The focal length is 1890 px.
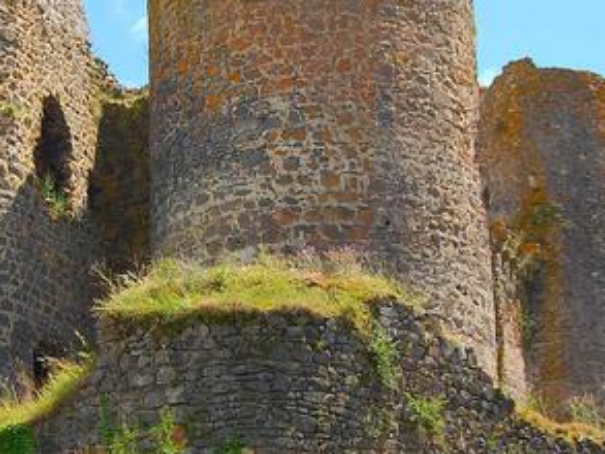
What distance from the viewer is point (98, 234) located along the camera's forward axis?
24.1 meters

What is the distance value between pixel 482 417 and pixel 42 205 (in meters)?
7.77

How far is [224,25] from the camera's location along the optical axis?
21865 mm

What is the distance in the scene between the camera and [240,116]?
70.3ft

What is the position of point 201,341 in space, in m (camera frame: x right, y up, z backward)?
(-0.83, -0.94, -15.53)

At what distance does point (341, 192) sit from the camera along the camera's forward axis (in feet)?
68.6

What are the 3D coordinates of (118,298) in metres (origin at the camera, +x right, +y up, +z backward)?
(-1.58, -0.61, -16.20)

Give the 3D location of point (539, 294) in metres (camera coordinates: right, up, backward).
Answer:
(3.77, -1.07, -30.43)

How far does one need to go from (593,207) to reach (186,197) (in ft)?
37.3

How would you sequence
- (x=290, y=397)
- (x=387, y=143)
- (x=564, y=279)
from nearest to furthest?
1. (x=290, y=397)
2. (x=387, y=143)
3. (x=564, y=279)

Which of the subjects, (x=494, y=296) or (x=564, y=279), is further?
(x=564, y=279)

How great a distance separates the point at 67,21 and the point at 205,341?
9906 mm

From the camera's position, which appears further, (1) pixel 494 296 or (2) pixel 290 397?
(1) pixel 494 296

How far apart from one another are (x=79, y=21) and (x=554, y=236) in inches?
374

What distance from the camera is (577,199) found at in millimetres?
31109

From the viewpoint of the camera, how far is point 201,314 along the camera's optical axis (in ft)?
51.2

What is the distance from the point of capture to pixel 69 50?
961 inches

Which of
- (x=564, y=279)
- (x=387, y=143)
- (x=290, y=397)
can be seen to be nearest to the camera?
(x=290, y=397)

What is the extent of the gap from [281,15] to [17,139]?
370 centimetres

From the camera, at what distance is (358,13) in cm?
2164

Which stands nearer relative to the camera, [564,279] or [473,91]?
[473,91]

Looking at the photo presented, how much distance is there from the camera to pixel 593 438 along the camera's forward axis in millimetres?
18768

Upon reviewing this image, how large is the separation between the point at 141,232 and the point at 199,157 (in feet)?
10.0
